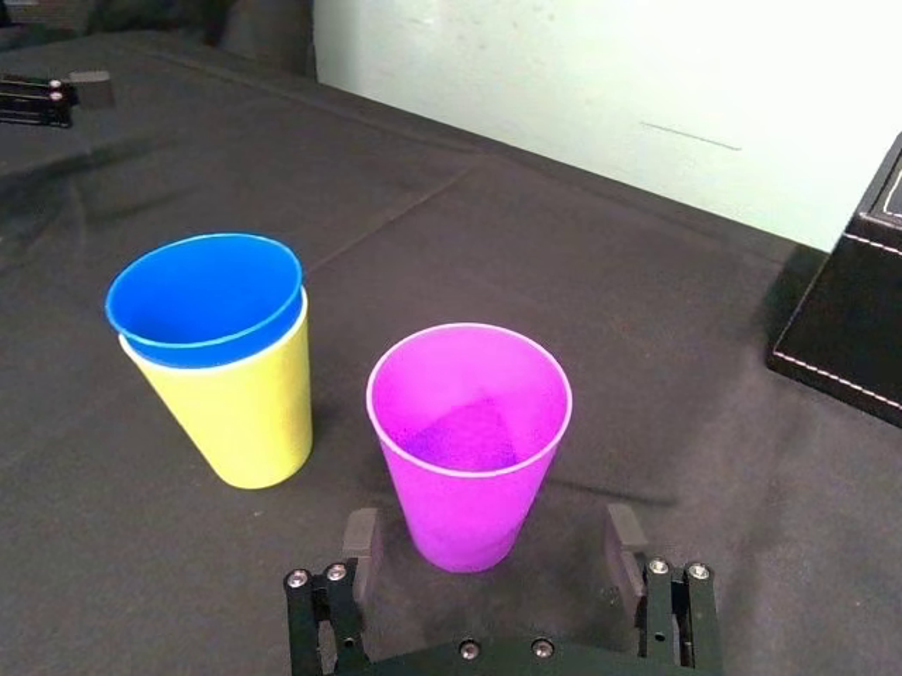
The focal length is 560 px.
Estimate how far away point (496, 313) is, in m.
0.334
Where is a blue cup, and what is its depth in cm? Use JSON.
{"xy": [206, 290], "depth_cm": 22.2}
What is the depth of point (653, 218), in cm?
42.1
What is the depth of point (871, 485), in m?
0.253
